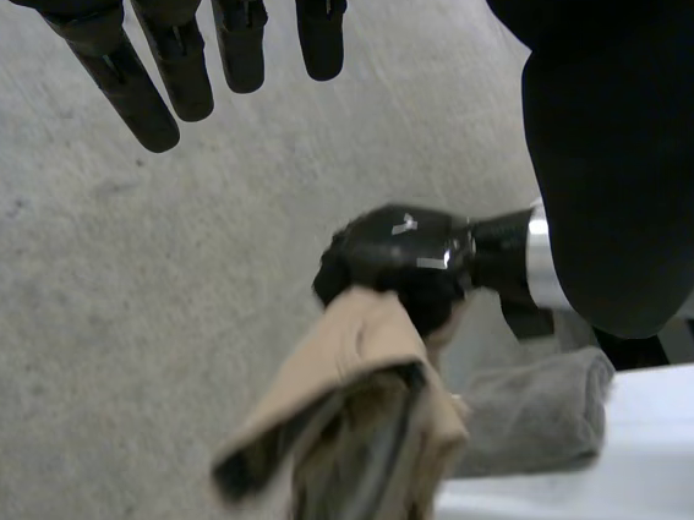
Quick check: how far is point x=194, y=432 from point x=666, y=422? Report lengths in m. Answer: It's about 0.592 metres.
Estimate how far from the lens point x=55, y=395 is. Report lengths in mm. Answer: I'd estimate 561 millimetres.
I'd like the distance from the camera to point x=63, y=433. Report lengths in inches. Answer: Maybe 21.9 inches.
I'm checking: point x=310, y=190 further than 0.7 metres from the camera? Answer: yes
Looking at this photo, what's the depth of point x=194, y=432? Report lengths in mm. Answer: Maybe 666 millimetres.
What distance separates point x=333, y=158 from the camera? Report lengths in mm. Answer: Estimated at 1041 millimetres.
